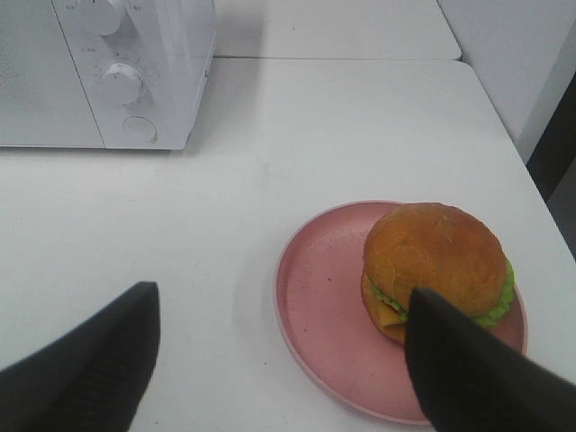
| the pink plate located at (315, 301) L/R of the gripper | Right |
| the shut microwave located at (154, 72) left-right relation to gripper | Left |
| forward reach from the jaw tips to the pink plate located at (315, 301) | 23.7 cm |
